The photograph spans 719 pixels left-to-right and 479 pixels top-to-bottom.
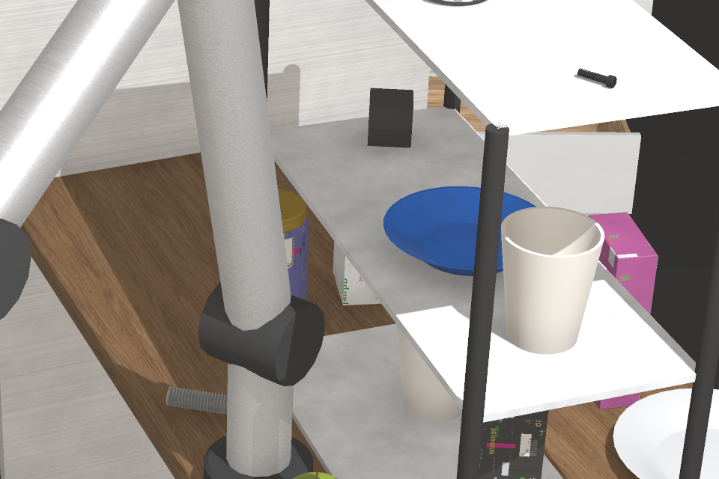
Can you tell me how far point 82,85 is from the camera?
147.2 centimetres

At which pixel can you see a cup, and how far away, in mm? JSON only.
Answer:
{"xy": [546, 280], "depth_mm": 1626}

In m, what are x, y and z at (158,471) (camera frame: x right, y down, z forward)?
(-0.261, 0.301, 2.703)

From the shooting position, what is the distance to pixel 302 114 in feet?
8.322

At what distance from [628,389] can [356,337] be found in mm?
550

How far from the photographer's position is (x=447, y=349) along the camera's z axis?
5.483 feet

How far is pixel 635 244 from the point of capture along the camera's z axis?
199.7cm

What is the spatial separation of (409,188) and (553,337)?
297 mm

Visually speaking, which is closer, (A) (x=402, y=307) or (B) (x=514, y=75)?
(B) (x=514, y=75)

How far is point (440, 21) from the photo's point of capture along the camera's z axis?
1626 millimetres

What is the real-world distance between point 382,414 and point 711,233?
1.767 metres

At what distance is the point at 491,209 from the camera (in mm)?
1490

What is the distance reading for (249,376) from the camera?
1.826 metres

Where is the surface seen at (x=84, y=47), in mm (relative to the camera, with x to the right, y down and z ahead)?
(-195, -136, 1477)

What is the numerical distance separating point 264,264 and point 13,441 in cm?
92.9

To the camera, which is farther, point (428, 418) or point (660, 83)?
point (428, 418)

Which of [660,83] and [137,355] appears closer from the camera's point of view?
[660,83]

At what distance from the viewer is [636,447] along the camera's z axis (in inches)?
78.03
